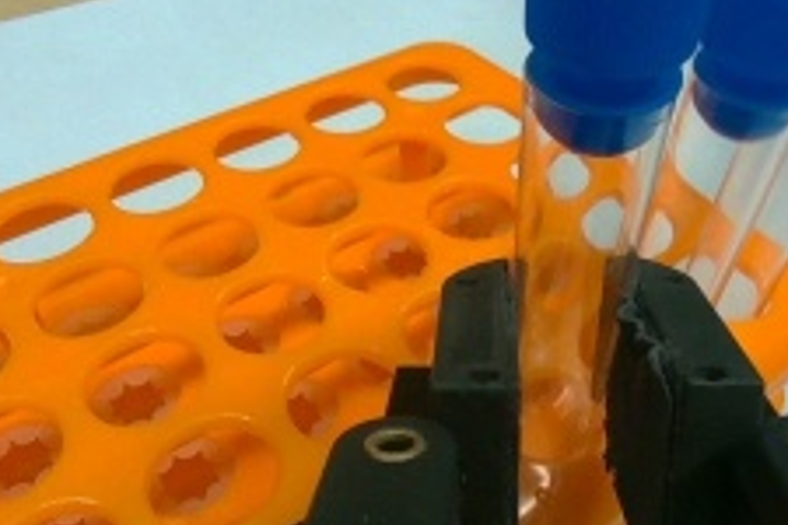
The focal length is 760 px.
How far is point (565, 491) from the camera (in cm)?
9.3
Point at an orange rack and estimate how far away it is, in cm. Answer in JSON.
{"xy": [64, 372], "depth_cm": 12.0}
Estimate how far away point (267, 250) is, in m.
0.141
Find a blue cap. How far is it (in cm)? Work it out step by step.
Location: (628, 57)
Opposite edges: (527, 17), (705, 17)
Size in the image = 705 − 527 = 178 px
Physical size ≈ 1.2 cm
Distance from the camera = focal length × physical size / size in the image = 760 × 1.2 / 178 = 5.1 cm
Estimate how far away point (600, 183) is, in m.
0.063
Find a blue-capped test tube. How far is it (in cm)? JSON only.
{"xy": [590, 152], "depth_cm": 5.9}
